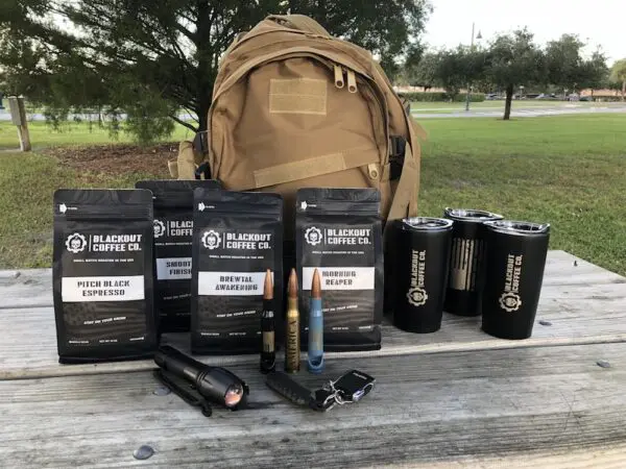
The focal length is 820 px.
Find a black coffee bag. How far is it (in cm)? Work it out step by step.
Position in the image: (103, 275)
Opposite edges: (101, 190), (105, 359)
Apparent size = √((105 - 101)² + (359 - 190)²) = 169 px
Physical size ≈ 22.7 cm
Distance = focal length × physical size / apparent size = 820 × 22.7 / 169 = 110.1 cm
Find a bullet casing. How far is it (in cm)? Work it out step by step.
Position in the image: (292, 338)
Opposite edges: (292, 372), (293, 298)
Apparent size = √((293 - 292)² + (372 - 298)²) = 74 px
Physical size ≈ 9.8 cm
Distance = focal length × physical size / apparent size = 820 × 9.8 / 74 = 108.6 cm
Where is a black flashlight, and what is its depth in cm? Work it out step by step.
Position in the image: (202, 377)
Opposite edges: (154, 354), (246, 399)
Apparent size = √((246 - 154)² + (399 - 354)²) = 102 px
Physical size ≈ 12.8 cm
Distance = focal length × physical size / apparent size = 820 × 12.8 / 102 = 102.9 cm
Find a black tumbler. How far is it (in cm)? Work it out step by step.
Position in the image: (513, 276)
Opposite edges: (505, 338), (520, 222)
Apparent size = √((520 - 505)² + (338 - 222)²) = 117 px
Physical size ≈ 16.7 cm
Distance = focal length × physical size / apparent size = 820 × 16.7 / 117 = 117.0 cm
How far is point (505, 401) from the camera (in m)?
1.047
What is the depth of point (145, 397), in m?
1.042
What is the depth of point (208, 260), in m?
1.122
